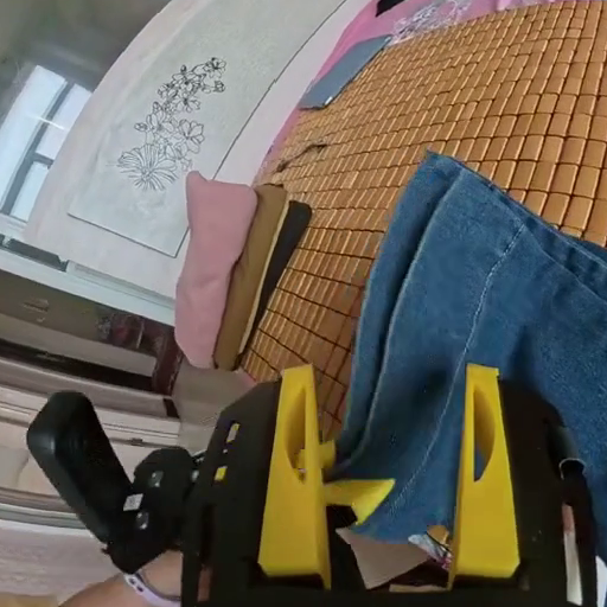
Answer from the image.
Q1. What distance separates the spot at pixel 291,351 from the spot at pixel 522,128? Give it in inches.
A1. 19

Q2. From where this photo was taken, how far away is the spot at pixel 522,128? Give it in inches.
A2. 13

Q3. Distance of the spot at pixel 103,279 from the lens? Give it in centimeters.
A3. 103

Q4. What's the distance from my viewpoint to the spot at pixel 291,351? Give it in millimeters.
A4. 568

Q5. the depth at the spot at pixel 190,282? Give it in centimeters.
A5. 68

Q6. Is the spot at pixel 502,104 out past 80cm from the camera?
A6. No

